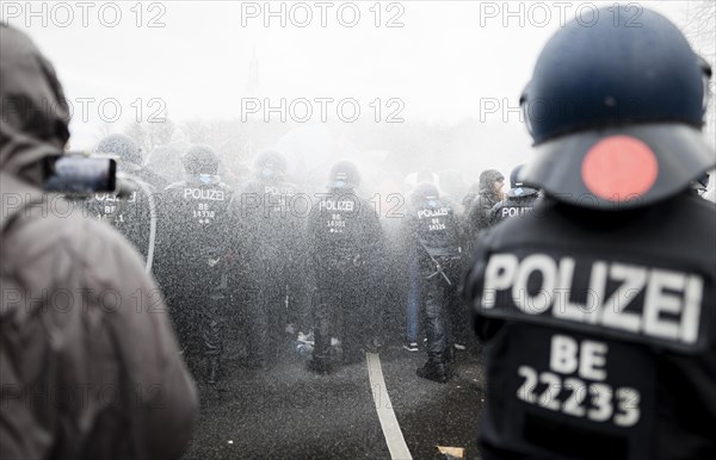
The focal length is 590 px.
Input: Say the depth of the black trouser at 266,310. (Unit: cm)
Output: 440.1 cm.
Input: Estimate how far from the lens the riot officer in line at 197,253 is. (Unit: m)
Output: 4.042 m.
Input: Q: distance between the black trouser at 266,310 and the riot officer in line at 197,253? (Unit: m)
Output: 0.705 m.
